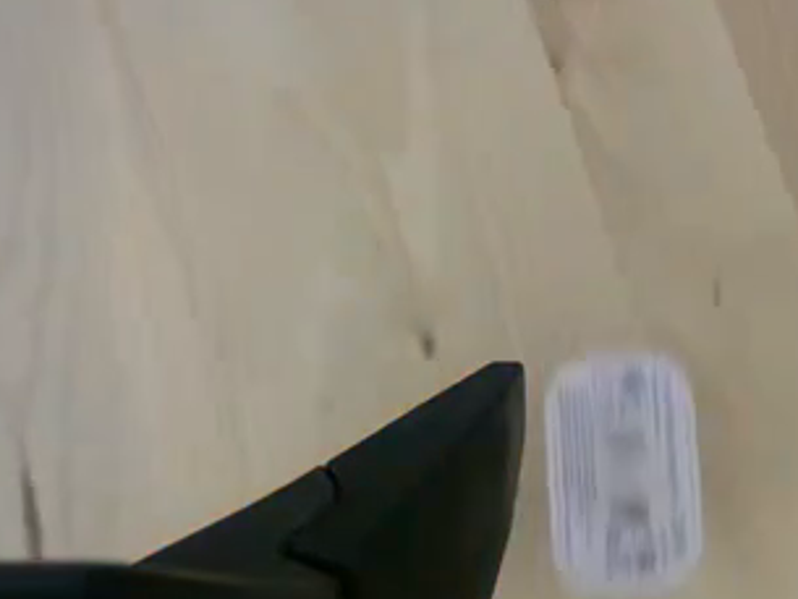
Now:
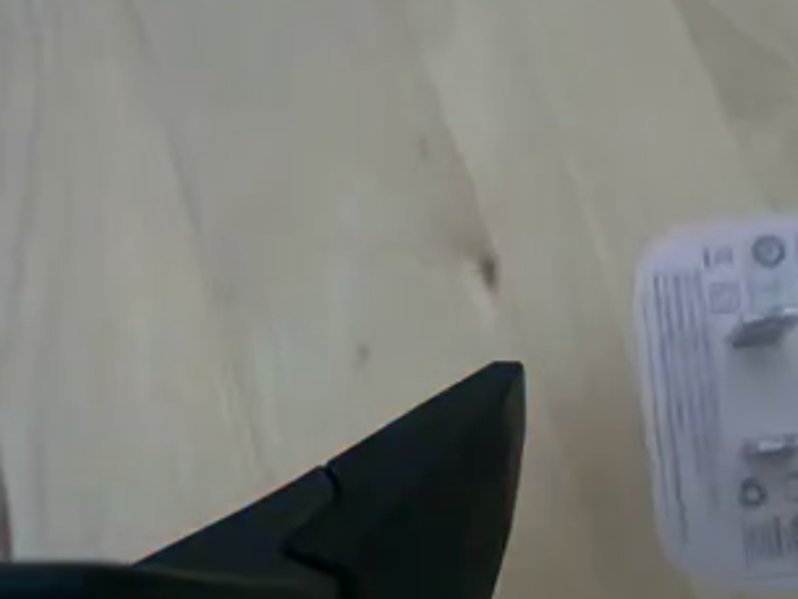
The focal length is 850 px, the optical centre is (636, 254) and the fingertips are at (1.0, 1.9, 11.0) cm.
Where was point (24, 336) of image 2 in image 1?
[46, 370]
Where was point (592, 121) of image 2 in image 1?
[511, 234]
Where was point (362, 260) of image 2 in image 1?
[328, 328]
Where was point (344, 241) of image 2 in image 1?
[313, 313]
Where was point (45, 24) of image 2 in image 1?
[55, 109]
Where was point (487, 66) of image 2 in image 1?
[432, 181]
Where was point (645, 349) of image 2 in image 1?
[551, 436]
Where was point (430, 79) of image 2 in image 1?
[386, 187]
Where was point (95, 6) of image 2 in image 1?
[101, 97]
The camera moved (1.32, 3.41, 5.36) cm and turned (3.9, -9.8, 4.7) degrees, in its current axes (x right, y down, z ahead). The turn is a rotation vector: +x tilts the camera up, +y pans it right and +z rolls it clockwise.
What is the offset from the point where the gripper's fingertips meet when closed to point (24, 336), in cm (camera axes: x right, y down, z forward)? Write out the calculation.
In image 1: (46, 370)
Lens distortion: small
Without the rotation = (46, 370) rotated by (-3.9, 9.8, -4.7) degrees = (247, 455)
Shift in x = 247 - 24 = 223 px
Pixels from centre = 247 - 636 = -389 px
Depth = (focal length * move right - pixels from centre * move ahead) / shift = (850 * 1.32 - (-389) * 5.36) / 223 = (1122 - (-2085.04)) / 223 = 3207.04 / 223 = 14.4 cm
Right of the camera = (x - centre x) * depth / focal length = (24 - 636) * 14.4 / 850 = -10.4 cm
Down from the camera = (y - centre y) * depth / focal length = (336 - 254) * 14.4 / 850 = 1.4 cm
From the fingertips = (right, down, depth) - fingertips = (-10.4, 1.4, 14.4) - (1.0, 1.9, 11.0) = (-11.4, -0.5, 3.4) cm
Between the fingers? no
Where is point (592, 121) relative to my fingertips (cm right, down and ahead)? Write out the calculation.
In image 1: (511, 234)
Lens distortion: small
Without the rotation = (511, 234) rotated by (-3.9, 9.8, -4.7) degrees = (658, 296)
Shift in y = 296 - 121 = 175 px
Pixels from centre = 296 - 254 = 42 px
Depth = (focal length * move down - pixels from centre * move ahead) / shift = (850 * 3.41 - 42 * 5.36) / 175 = (2898.5 - 225.12) / 175 = 2673.38 / 175 = 15.3 cm
Right of the camera = (x - centre x) * depth / focal length = (592 - 636) * 15.3 / 850 = -0.8 cm
Down from the camera = (y - centre y) * depth / focal length = (121 - 254) * 15.3 / 850 = -2.4 cm
From the fingertips = (right, down, depth) - fingertips = (-0.8, -2.4, 15.3) - (1.0, 1.9, 11.0) = (-1.8, -4.3, 4.3) cm
Between the fingers? no
